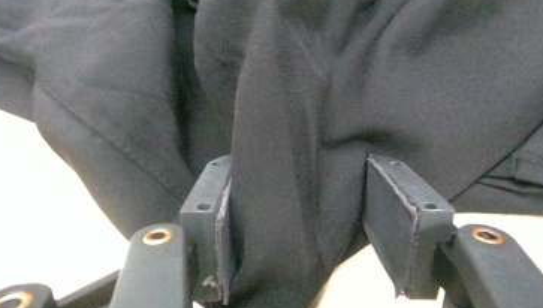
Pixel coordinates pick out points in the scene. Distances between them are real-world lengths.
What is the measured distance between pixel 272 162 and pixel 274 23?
35 millimetres

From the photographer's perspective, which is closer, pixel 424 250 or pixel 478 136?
pixel 424 250

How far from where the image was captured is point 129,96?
0.104 metres

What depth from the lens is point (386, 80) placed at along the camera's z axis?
10.1 cm

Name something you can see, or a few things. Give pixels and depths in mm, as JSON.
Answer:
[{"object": "cloth", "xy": [284, 130], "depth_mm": 83}]

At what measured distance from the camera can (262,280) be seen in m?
0.084

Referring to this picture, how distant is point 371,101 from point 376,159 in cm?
1.9

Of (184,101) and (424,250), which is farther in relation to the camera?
(184,101)

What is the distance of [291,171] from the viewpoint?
0.274 ft

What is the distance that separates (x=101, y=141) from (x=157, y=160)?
0.018 meters

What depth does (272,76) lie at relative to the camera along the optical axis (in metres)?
0.083

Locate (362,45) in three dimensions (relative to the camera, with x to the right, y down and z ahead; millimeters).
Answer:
(28, -33, 98)

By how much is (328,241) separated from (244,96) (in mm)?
47

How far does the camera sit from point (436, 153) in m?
0.107

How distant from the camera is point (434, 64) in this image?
0.358ft

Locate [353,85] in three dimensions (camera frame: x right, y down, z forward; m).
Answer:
(0.025, -0.021, 0.099)

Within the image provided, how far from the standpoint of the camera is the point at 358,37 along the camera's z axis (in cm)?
9.8

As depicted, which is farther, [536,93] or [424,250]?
[536,93]
